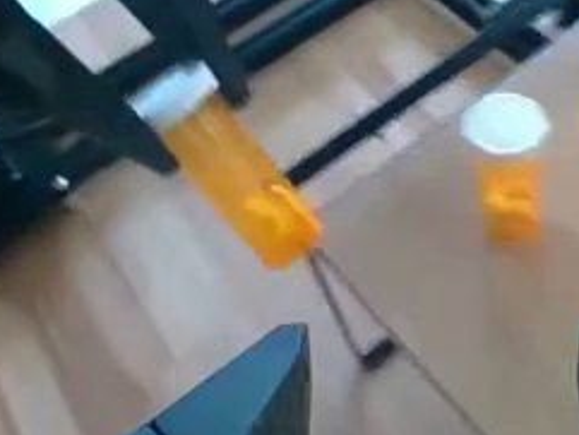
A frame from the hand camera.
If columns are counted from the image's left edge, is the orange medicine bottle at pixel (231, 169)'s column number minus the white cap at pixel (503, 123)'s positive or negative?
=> Negative.
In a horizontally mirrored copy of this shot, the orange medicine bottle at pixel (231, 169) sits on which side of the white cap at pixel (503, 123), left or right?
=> Right.
